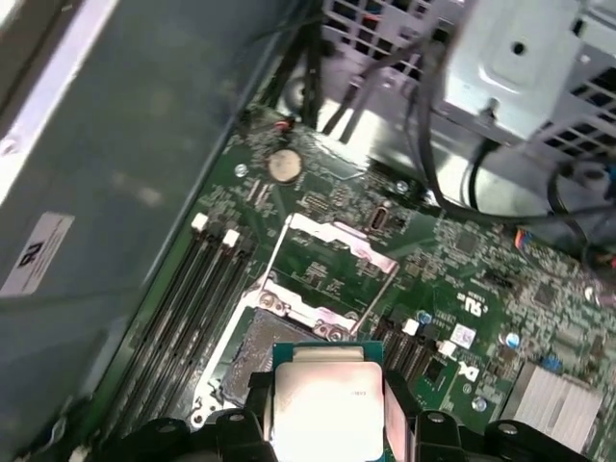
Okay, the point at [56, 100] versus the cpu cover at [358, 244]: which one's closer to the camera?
The point at [56, 100].

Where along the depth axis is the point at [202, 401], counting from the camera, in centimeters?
22.6 centimeters.

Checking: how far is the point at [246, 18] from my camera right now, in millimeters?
192 millimeters.

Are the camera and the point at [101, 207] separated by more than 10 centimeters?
Yes.

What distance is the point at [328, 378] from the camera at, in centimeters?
14.9 centimeters.

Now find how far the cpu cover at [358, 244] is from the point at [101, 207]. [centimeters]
14.4 centimeters.

